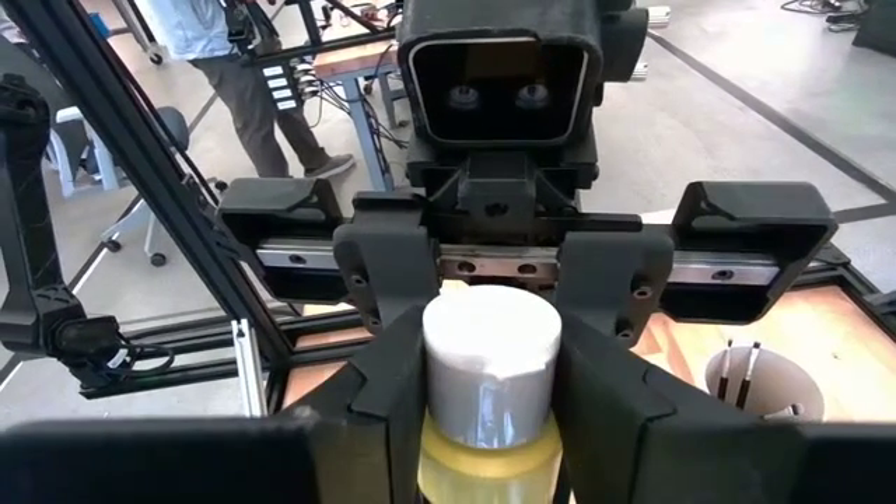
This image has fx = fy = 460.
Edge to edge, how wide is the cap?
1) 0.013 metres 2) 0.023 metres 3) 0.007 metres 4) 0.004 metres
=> 2) 0.023 metres
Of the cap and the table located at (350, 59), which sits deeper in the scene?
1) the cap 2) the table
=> 2) the table
